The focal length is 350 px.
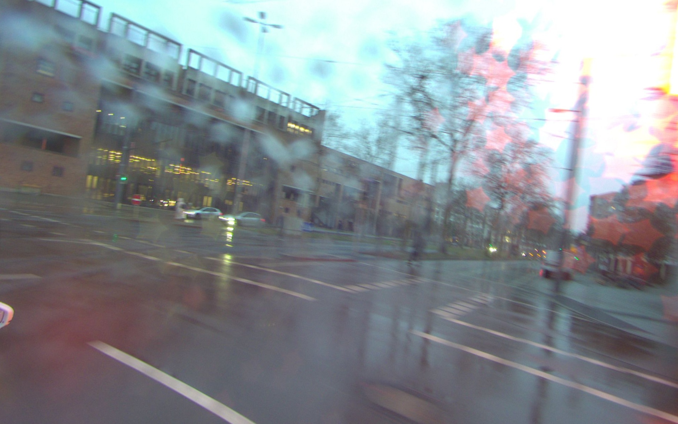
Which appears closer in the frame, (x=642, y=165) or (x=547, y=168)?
(x=642, y=165)

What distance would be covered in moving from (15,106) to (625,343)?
47239mm

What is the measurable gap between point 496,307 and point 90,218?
63.4ft

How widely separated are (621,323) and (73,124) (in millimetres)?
46508

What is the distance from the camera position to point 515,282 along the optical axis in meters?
18.3

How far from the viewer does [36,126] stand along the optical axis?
34542 millimetres

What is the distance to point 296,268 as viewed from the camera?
13.8 metres

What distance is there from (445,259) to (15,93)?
42003mm

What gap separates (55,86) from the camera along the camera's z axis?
35.2 meters

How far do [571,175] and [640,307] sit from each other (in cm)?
616

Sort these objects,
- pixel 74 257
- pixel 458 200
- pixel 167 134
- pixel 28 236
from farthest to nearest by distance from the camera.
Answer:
pixel 458 200, pixel 167 134, pixel 28 236, pixel 74 257

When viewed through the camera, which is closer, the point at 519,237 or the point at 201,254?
the point at 201,254

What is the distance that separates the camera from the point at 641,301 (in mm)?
16428

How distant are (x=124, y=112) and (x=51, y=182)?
10.2m

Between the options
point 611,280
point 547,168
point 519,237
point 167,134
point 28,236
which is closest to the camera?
point 28,236

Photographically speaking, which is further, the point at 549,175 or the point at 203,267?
the point at 549,175

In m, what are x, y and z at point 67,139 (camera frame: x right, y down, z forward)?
(-29.81, -8.65, 38.08)

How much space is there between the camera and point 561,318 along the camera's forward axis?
984 cm

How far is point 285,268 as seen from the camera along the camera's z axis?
44.9ft

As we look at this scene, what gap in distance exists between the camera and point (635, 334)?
9640mm

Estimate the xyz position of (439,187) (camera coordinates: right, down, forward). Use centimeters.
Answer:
(1894, -634, 6706)

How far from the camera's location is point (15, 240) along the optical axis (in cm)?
863

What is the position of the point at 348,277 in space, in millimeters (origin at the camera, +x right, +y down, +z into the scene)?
(244, 1617, 10403)
